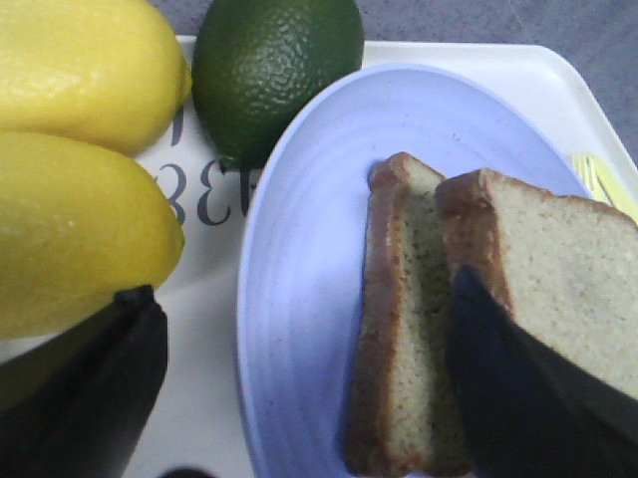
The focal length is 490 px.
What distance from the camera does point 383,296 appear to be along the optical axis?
169 mm

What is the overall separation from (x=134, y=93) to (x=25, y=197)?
0.051 metres

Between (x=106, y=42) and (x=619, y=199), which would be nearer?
(x=106, y=42)

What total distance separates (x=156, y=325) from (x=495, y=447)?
69mm

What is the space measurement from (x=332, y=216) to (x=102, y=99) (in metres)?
0.088

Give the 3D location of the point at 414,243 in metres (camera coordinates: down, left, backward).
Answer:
(0.010, -0.035, -0.179)

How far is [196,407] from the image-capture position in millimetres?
168

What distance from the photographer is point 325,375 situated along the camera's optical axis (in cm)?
16.1

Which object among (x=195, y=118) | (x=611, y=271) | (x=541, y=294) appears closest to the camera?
(x=541, y=294)

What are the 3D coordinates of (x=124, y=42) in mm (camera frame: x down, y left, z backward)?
(-53, 60, -151)

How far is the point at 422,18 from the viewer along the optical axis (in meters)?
0.327

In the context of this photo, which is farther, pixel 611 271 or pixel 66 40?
pixel 611 271

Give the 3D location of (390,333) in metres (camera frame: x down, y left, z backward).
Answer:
(0.038, -0.023, -0.159)

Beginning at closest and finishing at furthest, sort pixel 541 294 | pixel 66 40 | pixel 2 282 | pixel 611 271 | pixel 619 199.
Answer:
pixel 2 282, pixel 66 40, pixel 541 294, pixel 611 271, pixel 619 199

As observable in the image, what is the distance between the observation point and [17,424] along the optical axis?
2.46 inches

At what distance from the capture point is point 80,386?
0.075 meters

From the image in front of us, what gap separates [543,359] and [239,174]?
158 millimetres

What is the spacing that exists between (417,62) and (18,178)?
0.776ft

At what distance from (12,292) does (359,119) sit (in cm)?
13.0

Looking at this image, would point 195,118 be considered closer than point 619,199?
Yes

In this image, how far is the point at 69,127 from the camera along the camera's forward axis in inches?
5.58

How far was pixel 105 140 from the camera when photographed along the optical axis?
153 mm

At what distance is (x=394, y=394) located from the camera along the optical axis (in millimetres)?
149
